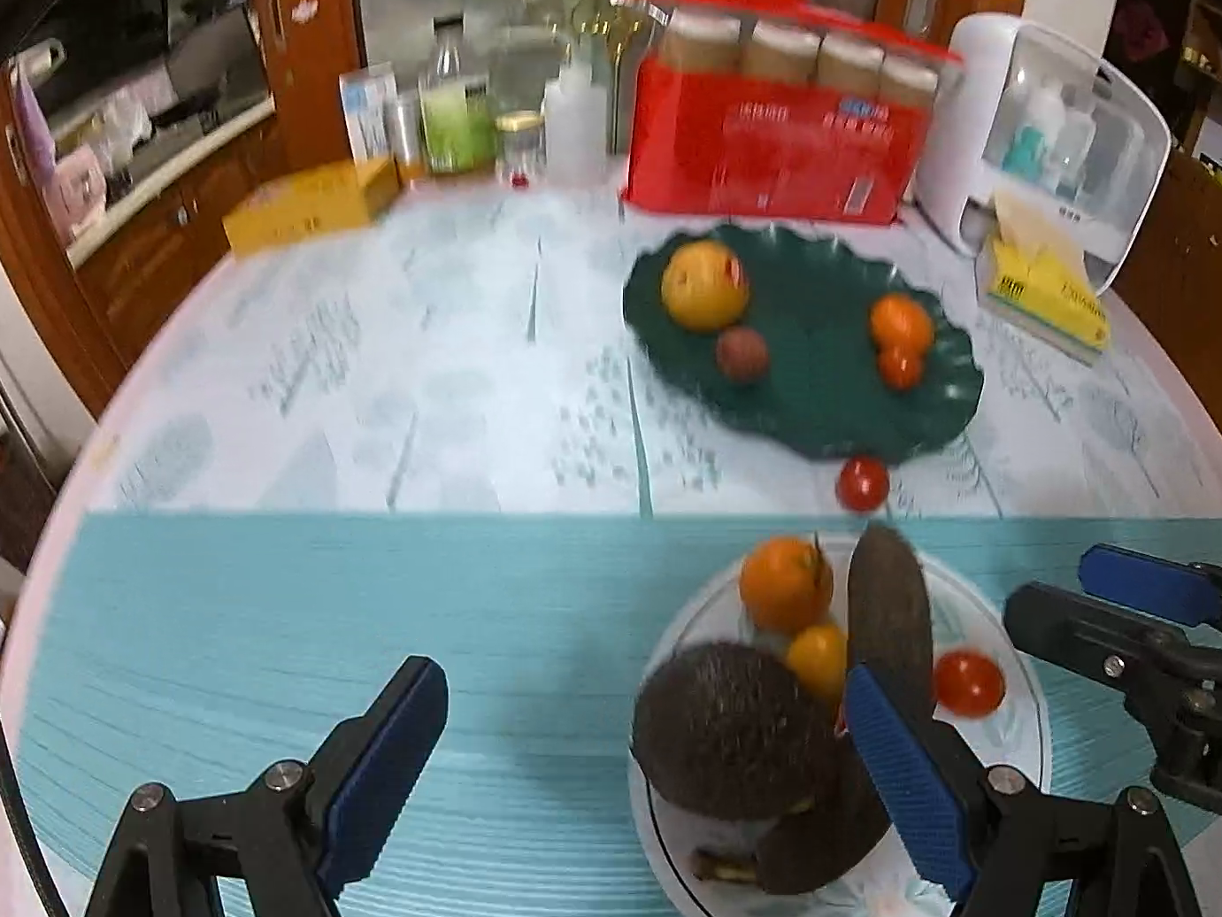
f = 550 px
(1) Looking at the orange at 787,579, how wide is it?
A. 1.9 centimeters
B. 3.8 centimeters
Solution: B
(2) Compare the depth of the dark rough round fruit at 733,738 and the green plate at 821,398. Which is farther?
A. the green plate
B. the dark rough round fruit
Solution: A
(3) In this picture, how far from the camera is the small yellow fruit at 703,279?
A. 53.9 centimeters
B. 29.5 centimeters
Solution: B
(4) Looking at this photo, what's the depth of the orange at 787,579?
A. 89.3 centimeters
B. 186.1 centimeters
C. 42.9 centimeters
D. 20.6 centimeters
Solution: D
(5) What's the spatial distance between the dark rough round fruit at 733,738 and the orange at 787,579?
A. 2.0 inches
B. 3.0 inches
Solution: B
